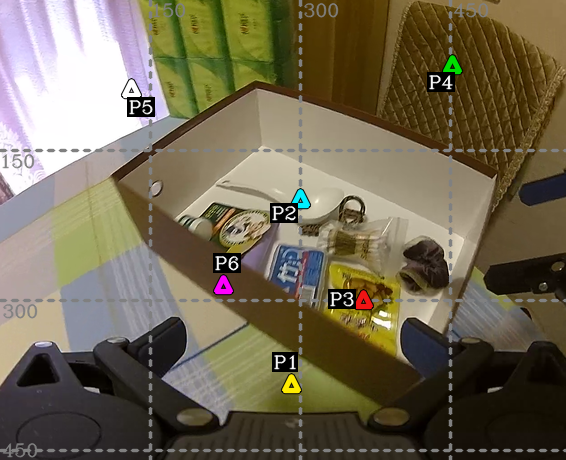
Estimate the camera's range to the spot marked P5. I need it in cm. 125.3
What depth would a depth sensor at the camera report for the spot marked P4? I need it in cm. 63.2
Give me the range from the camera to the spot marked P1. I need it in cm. 29.4
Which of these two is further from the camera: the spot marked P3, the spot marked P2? spot marked P2
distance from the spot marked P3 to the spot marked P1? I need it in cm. 10.9
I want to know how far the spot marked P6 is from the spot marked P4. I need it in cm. 70.1
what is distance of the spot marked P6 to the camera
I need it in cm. 29.9
